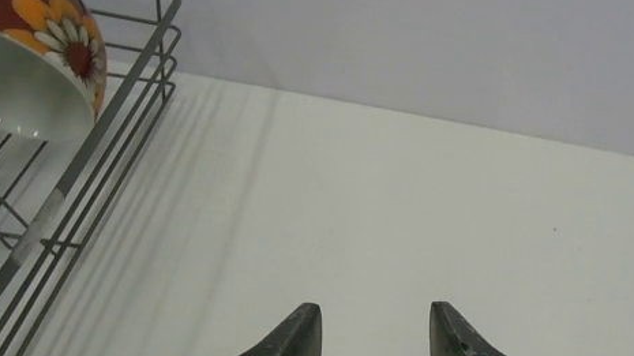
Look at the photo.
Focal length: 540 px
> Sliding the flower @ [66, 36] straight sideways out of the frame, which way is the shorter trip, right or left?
left
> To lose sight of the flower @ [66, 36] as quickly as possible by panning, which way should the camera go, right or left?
right
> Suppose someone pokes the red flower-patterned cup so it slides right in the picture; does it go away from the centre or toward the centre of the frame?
toward the centre
